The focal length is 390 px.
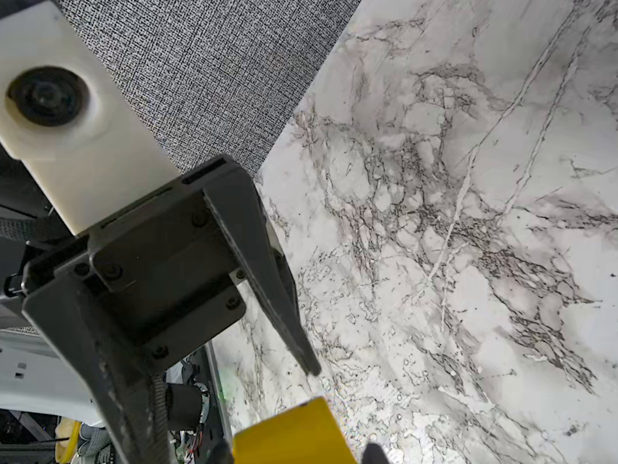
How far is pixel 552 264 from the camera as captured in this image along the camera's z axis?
11.95 inches

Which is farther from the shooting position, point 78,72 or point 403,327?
point 403,327

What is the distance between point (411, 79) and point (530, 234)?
0.798 ft

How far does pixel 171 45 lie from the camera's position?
62.4 centimetres

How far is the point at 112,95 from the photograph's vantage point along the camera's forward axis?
12.6 cm

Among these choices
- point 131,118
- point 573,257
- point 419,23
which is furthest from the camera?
point 419,23

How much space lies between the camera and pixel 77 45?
0.113 meters

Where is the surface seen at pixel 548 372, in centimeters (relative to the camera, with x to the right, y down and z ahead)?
(17.3, 9.5, 28.4)

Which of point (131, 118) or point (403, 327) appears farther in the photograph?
point (403, 327)

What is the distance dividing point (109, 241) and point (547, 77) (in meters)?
0.374

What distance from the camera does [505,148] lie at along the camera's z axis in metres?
0.363

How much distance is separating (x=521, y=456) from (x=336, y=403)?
18.8 centimetres

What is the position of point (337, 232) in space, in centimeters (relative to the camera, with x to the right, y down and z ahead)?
(3.6, 0.1, 50.0)

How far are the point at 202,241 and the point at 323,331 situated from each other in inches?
12.31

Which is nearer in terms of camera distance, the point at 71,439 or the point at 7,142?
the point at 7,142

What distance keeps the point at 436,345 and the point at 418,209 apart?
133mm

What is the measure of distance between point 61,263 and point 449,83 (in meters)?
0.408

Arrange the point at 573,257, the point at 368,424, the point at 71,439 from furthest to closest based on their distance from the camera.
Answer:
the point at 71,439 → the point at 368,424 → the point at 573,257

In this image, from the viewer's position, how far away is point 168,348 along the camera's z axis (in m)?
0.183

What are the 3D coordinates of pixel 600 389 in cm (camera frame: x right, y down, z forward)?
(19.2, 9.7, 25.9)

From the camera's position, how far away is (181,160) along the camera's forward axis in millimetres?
726

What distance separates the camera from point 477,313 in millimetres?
335

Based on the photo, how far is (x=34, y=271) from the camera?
6.23 inches
